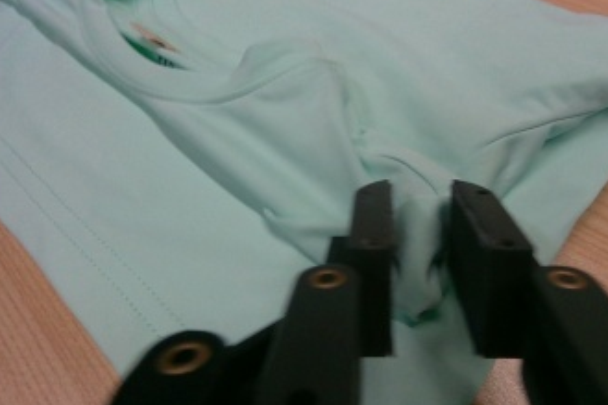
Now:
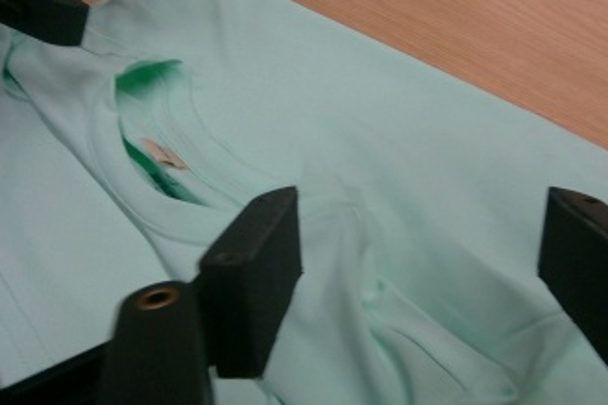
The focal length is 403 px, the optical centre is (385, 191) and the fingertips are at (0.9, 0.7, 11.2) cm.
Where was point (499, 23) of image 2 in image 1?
out of view
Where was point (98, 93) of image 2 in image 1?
out of view
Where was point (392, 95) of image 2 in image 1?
out of view
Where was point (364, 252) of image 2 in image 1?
[347, 102]
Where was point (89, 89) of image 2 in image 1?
out of view
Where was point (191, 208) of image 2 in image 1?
[182, 73]
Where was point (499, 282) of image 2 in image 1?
[472, 112]
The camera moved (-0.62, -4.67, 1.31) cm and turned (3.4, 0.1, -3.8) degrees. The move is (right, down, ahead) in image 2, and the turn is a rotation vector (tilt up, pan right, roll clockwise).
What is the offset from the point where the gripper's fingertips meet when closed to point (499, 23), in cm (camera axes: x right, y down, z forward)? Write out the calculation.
Same point in image 1: out of view, so can't triangulate
Estimated depth ~ 22.7 cm
Right of the camera ~ 6.5 cm
Down from the camera ~ -9.6 cm
From the fingertips = (right, down, depth) - fingertips = (6.5, -9.6, 22.7) - (0.9, 0.7, 11.2) = (5.6, -10.3, 11.5) cm
If I closed now, would that point be between the fingertips? no
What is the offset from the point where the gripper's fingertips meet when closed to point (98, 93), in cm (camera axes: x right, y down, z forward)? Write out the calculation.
Same point in image 1: out of view, so can't triangulate
Estimated depth ~ 19.4 cm
Right of the camera ~ -14.0 cm
Down from the camera ~ -4.8 cm
From the fingertips = (right, down, depth) - fingertips = (-14.0, -4.8, 19.4) - (0.9, 0.7, 11.2) = (-14.9, -5.5, 8.2) cm
If I closed now, would that point be between the fingertips? no
